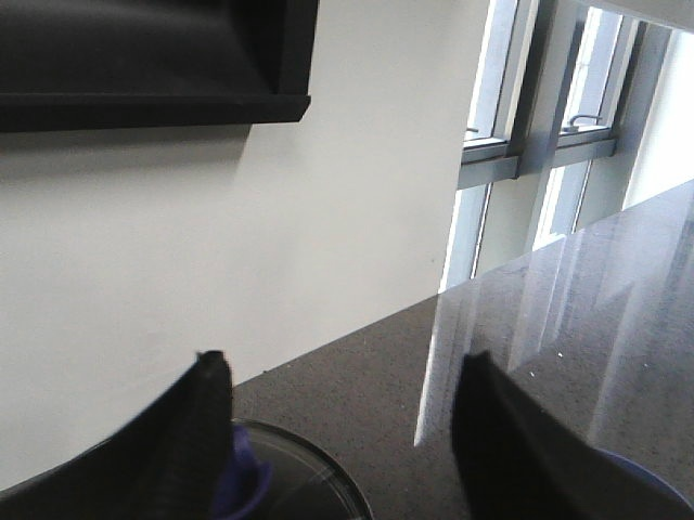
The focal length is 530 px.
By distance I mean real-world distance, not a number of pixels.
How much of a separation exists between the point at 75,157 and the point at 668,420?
2.149 ft

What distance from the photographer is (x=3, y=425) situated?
16.44 inches

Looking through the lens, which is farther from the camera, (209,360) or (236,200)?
(236,200)

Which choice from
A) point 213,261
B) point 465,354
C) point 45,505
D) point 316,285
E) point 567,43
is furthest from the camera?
point 567,43

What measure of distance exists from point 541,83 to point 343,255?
1.132m

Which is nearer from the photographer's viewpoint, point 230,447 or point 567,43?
point 230,447

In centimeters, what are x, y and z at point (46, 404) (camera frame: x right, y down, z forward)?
(-24.3, 13.4, 43.6)

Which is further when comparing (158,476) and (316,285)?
(316,285)

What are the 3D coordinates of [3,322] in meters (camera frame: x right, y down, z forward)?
(-0.252, 0.062, 0.396)

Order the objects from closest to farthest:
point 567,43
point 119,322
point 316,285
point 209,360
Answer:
point 209,360, point 119,322, point 316,285, point 567,43

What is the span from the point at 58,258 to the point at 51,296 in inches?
1.19

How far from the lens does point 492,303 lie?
835 mm

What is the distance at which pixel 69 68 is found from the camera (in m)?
0.329

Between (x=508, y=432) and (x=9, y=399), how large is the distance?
0.445m

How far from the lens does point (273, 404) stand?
1.849ft

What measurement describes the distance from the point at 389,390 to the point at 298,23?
15.76 inches

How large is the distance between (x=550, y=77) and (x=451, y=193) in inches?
35.98

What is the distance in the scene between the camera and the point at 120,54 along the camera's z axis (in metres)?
0.353

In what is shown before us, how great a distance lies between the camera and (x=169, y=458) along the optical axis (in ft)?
0.252

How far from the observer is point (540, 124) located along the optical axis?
1562 mm

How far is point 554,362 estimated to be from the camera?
70.1cm

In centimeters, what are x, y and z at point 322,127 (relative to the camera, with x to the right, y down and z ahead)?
(-2.7, -11.7, 56.4)

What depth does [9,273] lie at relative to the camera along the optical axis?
38.9 cm
